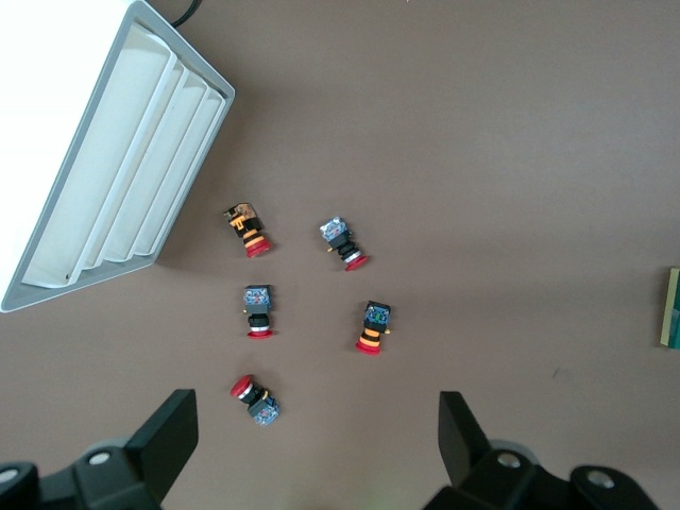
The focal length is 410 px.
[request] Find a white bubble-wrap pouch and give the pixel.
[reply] I don't see any white bubble-wrap pouch in this image.
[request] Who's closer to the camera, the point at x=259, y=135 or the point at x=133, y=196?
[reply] The point at x=133, y=196 sits closer.
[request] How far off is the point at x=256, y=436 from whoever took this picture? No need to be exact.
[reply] Around 669 mm.
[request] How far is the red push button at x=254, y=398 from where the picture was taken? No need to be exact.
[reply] Depth: 636 mm.
